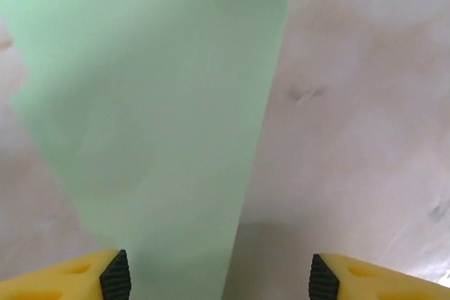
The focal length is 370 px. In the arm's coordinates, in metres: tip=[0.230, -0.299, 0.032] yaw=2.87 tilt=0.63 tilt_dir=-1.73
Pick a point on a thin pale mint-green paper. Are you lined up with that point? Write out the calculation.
Thin pale mint-green paper: pixel (149, 42)
Where the gripper would land if lowered vertically: (224, 257)
Offset right in the image ≈ -0.027 m
Offset up in the image ≈ 0.070 m
Image right, in the arm's axes = (cos(yaw), sin(yaw)) = (cos(2.87), sin(2.87)) = (-0.963, 0.268)
Image up, in the arm's axes = (-sin(yaw), cos(yaw)) = (-0.268, -0.963)
Move = offset right · image right + offset up · image up = -0.027 · (-0.963, 0.268) + 0.070 · (-0.268, -0.963) = (0.007, -0.075) m
Goal = tip + move = (0.230, -0.299) + (0.007, -0.075) = (0.237, -0.374) m
Distance to move = √(0.007² + (-0.075)²) = 0.075 m
Lined up (within 0.02 m)? 0.075 ≥ 0.02, so no
